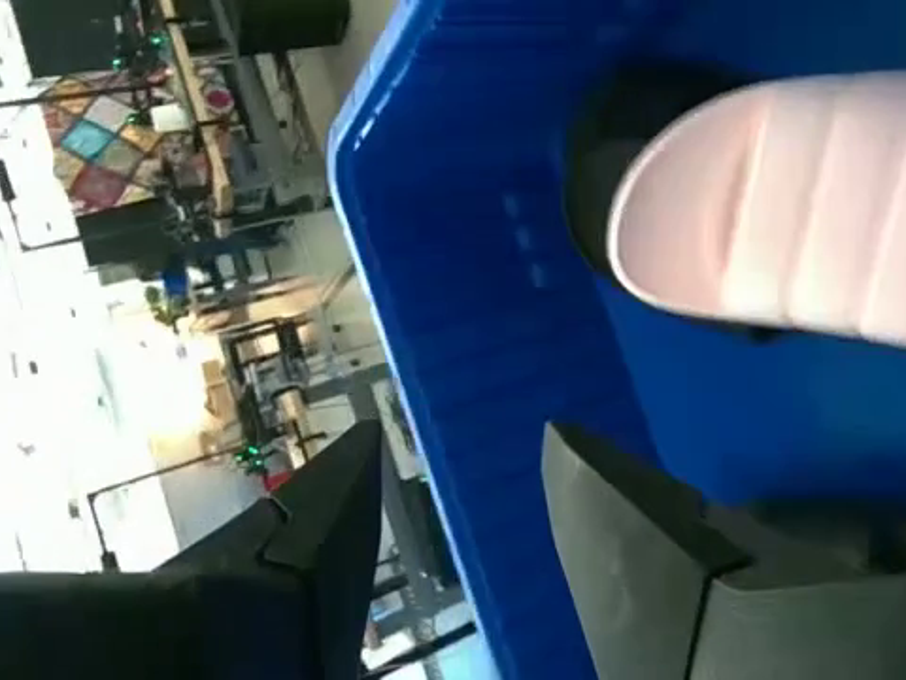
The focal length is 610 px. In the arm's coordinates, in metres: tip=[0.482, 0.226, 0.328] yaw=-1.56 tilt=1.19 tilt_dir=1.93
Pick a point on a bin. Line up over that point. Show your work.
Bin: pixel (453, 378)
Where the gripper would land: right of the picture
Offset right in the picture ≈ -0.243 m
Offset up in the picture ≈ -0.221 m
Picture right, in the arm's axes = (cos(yaw), sin(yaw)) = (cos(-1.56), sin(-1.56)) = (0.011, -1.000)
Picture up, in the arm's axes = (-sin(yaw), cos(yaw)) = (1.000, 0.011)
Move = offset right * picture right + offset up * picture up = -0.243 * (0.011, -1.000) + (-0.221) * (1.000, 0.011) = (-0.224, 0.241) m
Goal = tip + move = (0.482, 0.226) + (-0.224, 0.241) = (0.258, 0.467) m
Length of the move = sqrt((-0.224)^2 + 0.241^2) = 0.329 m
Lined up before the move (within 0.02 m)? 0.329 >= 0.02, so no
